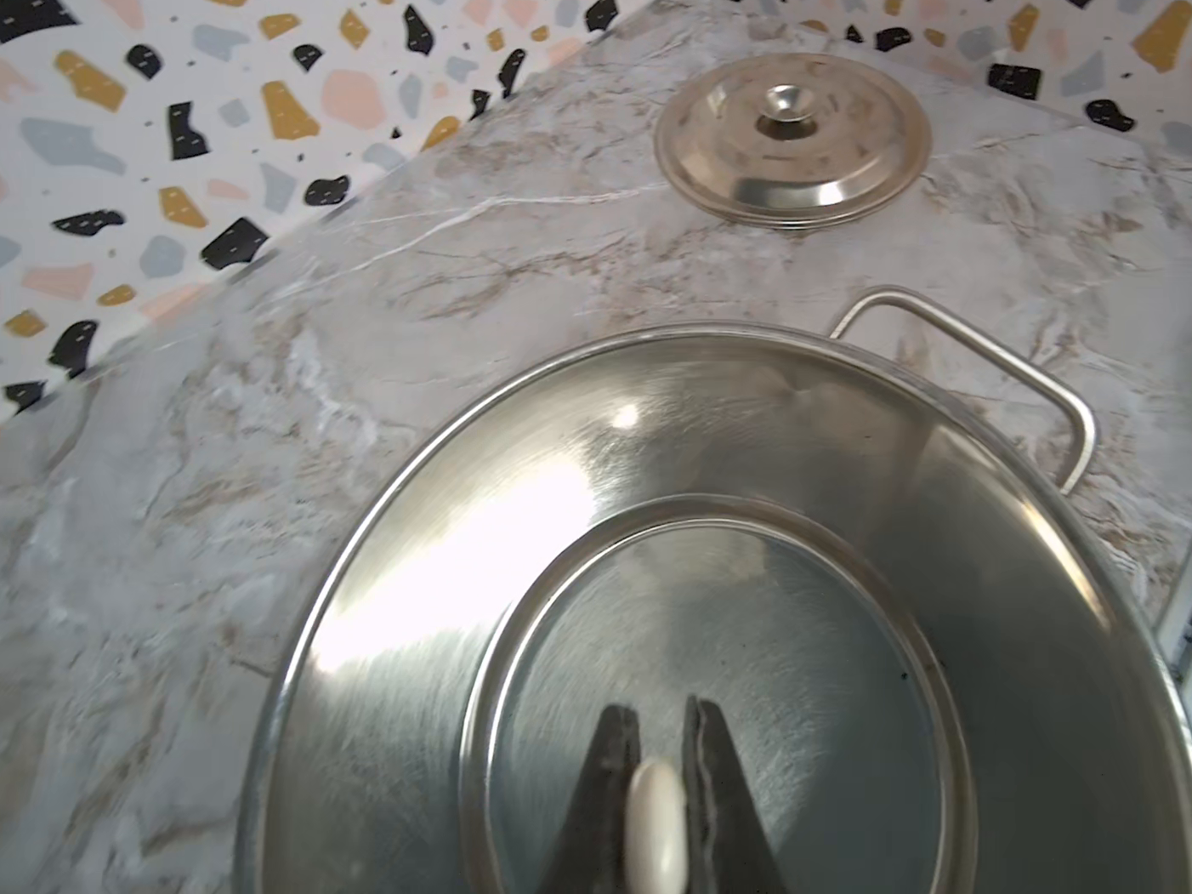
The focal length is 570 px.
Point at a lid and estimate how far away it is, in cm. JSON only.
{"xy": [790, 139], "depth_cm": 53.4}
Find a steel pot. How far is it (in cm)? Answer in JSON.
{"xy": [722, 514], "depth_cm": 35.8}
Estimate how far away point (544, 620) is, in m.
0.34
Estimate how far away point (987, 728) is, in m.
0.26
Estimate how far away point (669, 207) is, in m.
0.52
